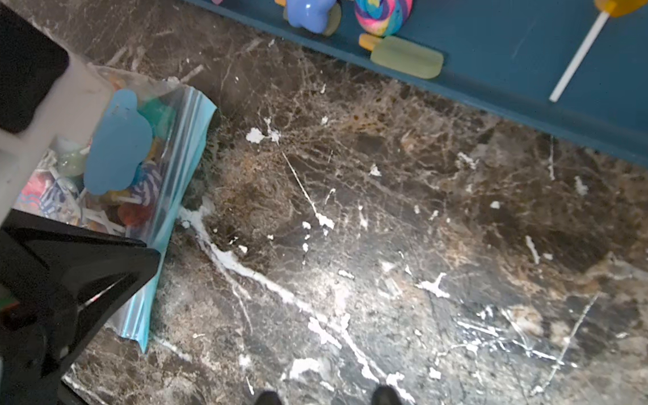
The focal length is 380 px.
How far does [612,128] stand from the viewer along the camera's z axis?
0.425 ft

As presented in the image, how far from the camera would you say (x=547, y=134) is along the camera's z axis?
14.2 centimetres

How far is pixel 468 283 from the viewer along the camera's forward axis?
16.0 centimetres

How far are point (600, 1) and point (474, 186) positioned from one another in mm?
70

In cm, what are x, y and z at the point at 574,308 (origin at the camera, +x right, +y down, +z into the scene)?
(9.5, 3.7, 14.5)

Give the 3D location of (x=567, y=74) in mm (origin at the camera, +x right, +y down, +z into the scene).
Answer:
(85, -42, 132)

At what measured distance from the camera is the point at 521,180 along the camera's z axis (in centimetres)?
14.8

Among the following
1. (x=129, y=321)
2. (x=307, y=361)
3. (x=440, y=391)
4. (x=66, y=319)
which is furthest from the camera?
(x=129, y=321)

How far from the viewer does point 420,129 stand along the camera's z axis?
0.162 meters

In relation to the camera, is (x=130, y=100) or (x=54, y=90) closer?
(x=54, y=90)

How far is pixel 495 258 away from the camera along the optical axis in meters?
0.155

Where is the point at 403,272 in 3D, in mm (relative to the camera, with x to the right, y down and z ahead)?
(36, 29, 172)

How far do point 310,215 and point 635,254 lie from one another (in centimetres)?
12.9

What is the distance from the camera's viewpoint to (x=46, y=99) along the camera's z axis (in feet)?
0.404

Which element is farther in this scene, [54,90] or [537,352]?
[537,352]

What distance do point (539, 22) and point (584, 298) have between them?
3.77 inches

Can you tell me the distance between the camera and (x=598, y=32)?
125 millimetres

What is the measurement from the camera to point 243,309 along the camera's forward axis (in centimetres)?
21.3

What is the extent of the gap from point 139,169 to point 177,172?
23 mm

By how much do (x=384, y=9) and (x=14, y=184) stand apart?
14.4 cm

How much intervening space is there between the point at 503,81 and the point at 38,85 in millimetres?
159

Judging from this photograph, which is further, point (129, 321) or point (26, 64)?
point (129, 321)

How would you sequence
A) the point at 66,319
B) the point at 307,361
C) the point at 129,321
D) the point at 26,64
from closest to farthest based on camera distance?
the point at 26,64 < the point at 66,319 < the point at 307,361 < the point at 129,321
